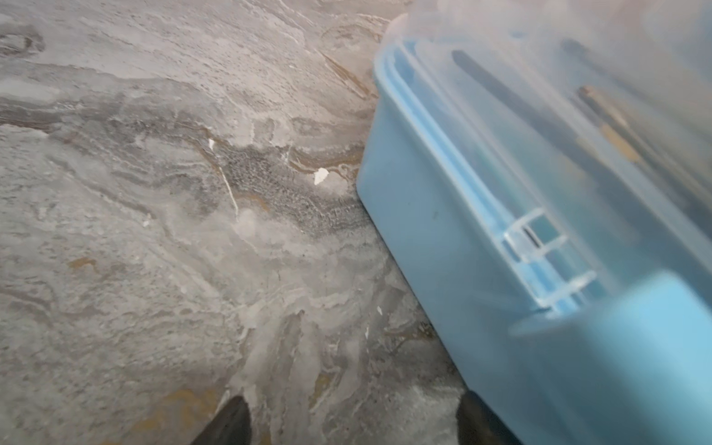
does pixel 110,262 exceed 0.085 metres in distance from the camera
Yes
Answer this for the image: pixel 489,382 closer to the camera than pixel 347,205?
Yes
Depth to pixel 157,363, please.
It's 0.115 metres away.
